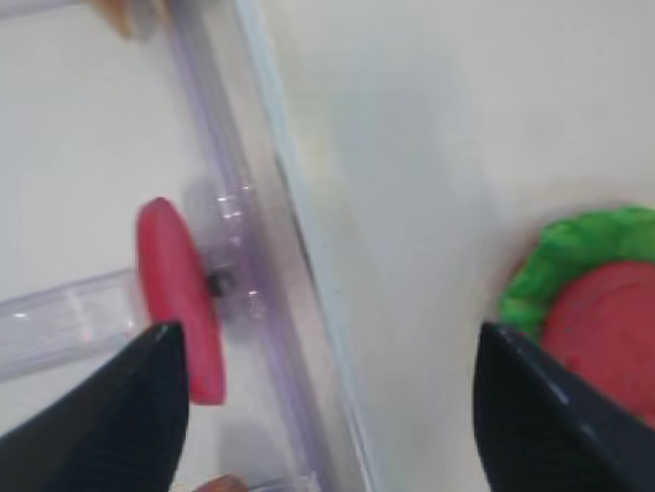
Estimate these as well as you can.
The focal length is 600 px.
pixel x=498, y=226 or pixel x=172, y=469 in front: pixel x=172, y=469
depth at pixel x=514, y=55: 27.5cm
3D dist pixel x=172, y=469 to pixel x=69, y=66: 20.6cm
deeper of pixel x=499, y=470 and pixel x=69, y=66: pixel x=69, y=66
